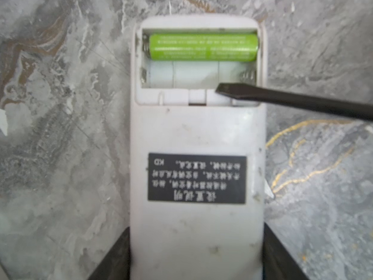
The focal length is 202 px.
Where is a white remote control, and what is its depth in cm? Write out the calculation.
Position in the image: (196, 135)
Endpoints: (130, 154), (265, 155)
Apparent span = √((265 - 130)² + (155 - 154)²) = 135 px
Physical span ≈ 5.2 cm
Depth = focal length × physical span / apparent span = 202 × 5.2 / 135 = 7.8 cm
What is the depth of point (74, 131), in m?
0.101
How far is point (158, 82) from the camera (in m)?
0.086
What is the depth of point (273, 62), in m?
0.091
